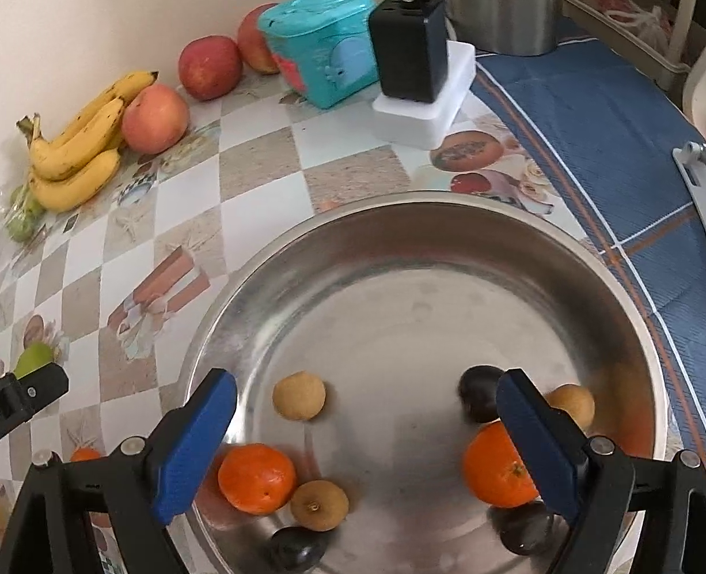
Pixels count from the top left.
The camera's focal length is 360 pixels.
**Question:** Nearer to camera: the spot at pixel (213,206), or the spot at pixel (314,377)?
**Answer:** The spot at pixel (314,377).

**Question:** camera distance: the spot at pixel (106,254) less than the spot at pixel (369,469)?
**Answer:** No.

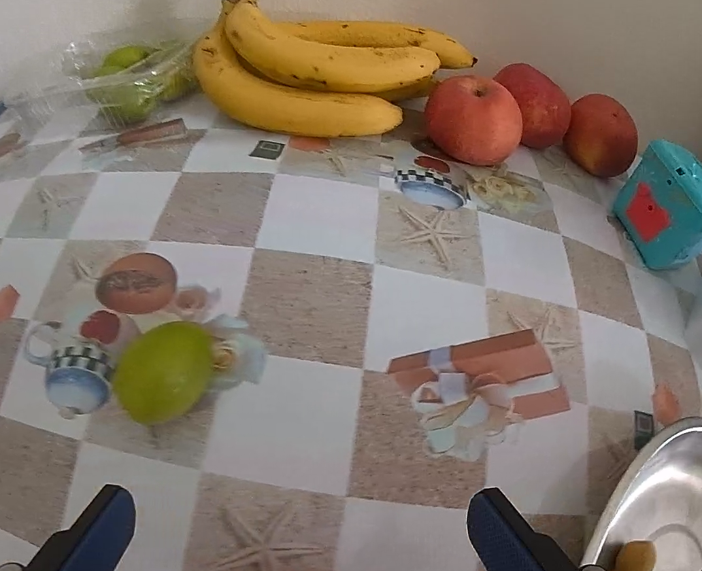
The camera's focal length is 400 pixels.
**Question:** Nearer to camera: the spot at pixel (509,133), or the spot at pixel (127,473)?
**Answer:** The spot at pixel (127,473).

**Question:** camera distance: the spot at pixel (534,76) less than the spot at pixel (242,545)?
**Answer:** No.

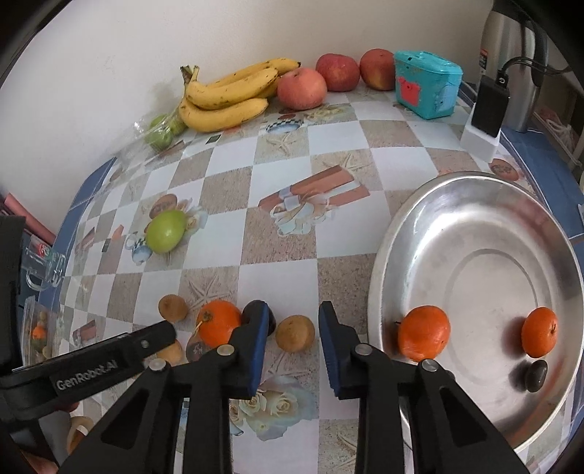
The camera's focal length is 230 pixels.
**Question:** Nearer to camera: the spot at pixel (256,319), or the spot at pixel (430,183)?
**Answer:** The spot at pixel (256,319).

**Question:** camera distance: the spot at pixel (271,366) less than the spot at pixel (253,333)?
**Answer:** No.

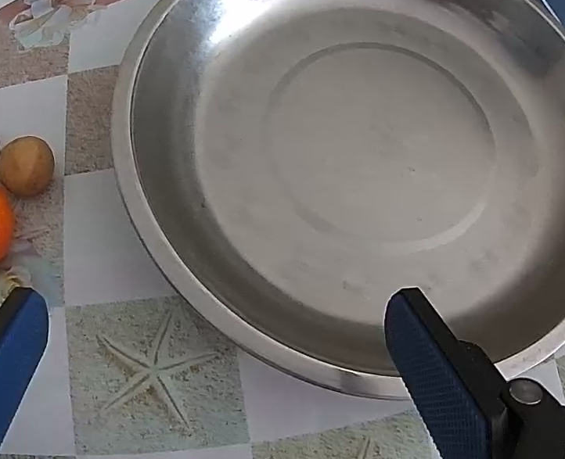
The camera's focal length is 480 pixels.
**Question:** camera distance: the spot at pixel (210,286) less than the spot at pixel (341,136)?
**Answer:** Yes.

